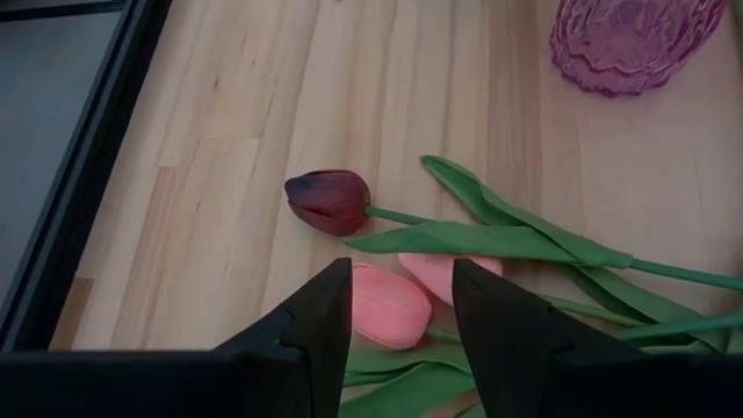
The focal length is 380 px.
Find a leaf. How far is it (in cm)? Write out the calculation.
Location: (462, 184)
Edges: (426, 169), (610, 266)
Size in pixels = √((610 - 426)² + (266 - 169)²) = 208 px
True size ≈ 9.9 cm
Depth = focal length · true size / size in pixels = 380 · 9.9 / 208 = 18.1 cm
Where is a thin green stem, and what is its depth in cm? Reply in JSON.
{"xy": [373, 210], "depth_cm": 19.8}
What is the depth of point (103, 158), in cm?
25.3
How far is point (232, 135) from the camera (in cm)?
24.5
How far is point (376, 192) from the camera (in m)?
0.210
